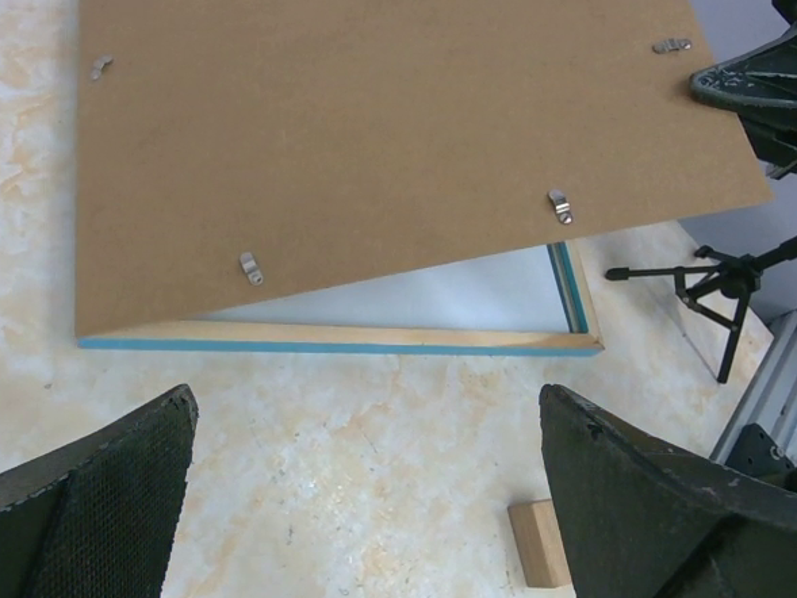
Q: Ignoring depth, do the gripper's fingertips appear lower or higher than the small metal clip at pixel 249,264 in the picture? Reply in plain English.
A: The gripper's fingertips are lower in the picture.
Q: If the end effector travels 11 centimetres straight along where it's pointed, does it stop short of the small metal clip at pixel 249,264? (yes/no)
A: yes
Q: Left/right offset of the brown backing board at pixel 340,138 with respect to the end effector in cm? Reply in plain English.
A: The side-to-side move that centers the gripper on the brown backing board at pixel 340,138 is 1.8 centimetres to the left.
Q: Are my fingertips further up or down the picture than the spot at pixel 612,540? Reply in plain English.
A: The fingertips are further up in the picture.
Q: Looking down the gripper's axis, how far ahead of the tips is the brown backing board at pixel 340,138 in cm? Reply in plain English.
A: The forward offset of the brown backing board at pixel 340,138 from the gripper's fingertips along the approach axis is 23.9 centimetres.
